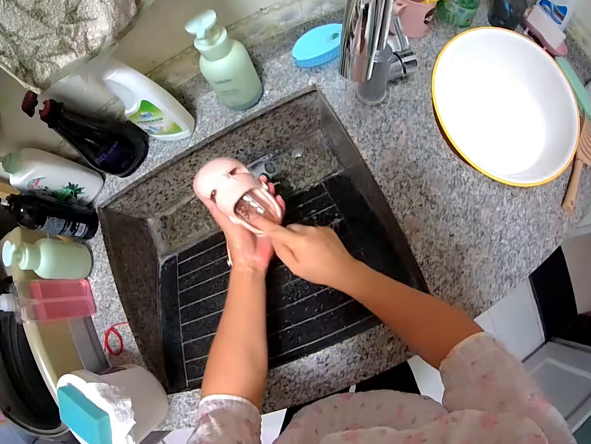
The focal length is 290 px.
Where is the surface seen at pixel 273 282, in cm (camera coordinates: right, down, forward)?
(-4.0, 11.5, 53.5)

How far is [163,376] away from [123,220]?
1.170ft

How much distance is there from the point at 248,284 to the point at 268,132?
1.059 feet

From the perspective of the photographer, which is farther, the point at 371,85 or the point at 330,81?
the point at 330,81

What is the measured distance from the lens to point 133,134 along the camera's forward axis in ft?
1.495

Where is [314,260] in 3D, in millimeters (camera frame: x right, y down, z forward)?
(25, 48, 361)

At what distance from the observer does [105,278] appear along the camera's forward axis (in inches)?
18.27

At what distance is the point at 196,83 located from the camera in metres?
0.445

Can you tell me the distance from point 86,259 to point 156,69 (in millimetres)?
390

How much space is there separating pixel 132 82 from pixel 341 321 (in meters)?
0.473

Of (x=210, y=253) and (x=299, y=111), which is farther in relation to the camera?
(x=210, y=253)

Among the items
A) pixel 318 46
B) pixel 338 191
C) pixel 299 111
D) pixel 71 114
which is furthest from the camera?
pixel 338 191

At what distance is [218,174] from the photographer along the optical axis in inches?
15.32

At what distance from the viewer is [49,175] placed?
35.8cm

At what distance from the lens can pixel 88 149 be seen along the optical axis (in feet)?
1.243

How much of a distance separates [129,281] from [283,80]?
0.494m

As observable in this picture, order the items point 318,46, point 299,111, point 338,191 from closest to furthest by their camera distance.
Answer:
point 318,46 → point 299,111 → point 338,191

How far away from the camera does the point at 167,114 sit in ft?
1.320

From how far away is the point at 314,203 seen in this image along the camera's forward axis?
607 millimetres

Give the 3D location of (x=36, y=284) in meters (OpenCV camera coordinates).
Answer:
(-0.446, 0.122, 0.339)

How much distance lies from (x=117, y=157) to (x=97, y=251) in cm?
19.7

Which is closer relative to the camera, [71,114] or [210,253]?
[71,114]

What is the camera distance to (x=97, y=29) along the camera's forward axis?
193 millimetres
